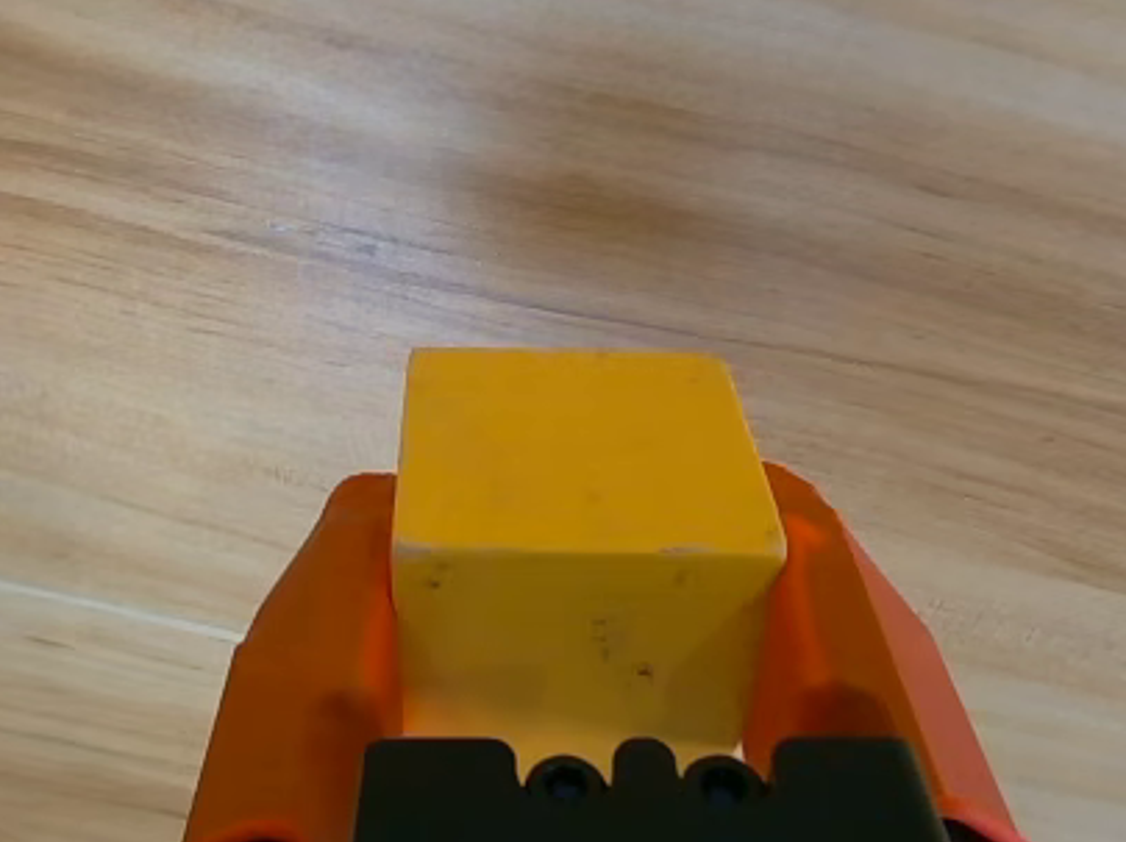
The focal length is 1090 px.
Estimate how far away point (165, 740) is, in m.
0.276
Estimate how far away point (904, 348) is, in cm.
22.6
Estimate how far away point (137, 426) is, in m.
0.238
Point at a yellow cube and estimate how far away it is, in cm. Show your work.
Location: (585, 518)
Opposite edges: (393, 557), (785, 557)
Size in pixels = 785 - 393 = 392 px
Physical size ≈ 4.0 cm
Distance = focal length * physical size / size in pixels = 1090 * 4.0 / 392 = 11.1 cm
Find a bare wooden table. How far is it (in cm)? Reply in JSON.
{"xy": [882, 90], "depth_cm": 20.4}
